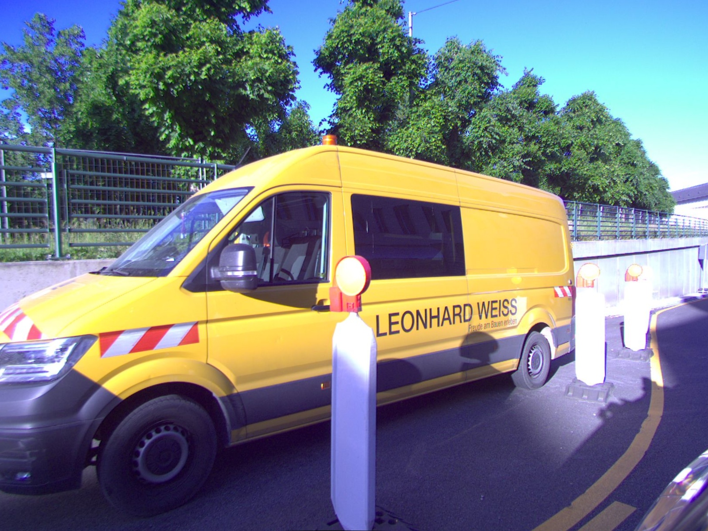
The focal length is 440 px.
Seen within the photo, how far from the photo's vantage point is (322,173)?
354 cm

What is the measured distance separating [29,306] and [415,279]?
9.69 feet

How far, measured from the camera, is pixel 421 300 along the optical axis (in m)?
4.11

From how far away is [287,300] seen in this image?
3158 mm

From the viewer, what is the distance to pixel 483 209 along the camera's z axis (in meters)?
4.94

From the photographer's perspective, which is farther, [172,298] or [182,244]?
[182,244]

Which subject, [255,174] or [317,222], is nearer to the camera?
[255,174]

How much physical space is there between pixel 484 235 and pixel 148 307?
3.53 meters

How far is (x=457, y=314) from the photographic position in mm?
4380

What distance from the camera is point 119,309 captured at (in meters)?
2.50

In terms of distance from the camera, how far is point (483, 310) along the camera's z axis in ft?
15.5

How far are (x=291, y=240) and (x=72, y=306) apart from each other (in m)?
2.14

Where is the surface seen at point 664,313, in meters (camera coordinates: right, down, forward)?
(9.85, 1.48, 14.37)

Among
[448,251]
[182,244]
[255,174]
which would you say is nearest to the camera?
[182,244]

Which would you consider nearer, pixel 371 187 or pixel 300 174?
pixel 300 174

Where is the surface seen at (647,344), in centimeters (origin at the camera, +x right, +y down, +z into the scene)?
(495, 127, 763)

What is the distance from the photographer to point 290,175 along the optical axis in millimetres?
3344

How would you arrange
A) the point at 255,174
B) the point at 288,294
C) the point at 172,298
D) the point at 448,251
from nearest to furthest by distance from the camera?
the point at 172,298, the point at 288,294, the point at 255,174, the point at 448,251

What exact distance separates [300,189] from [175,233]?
958 millimetres

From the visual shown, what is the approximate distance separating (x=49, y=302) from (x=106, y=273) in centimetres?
43

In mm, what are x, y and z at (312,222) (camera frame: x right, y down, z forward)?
(-352, -347, 3691)

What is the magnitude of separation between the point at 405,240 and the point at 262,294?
1.58m

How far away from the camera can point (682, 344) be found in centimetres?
854
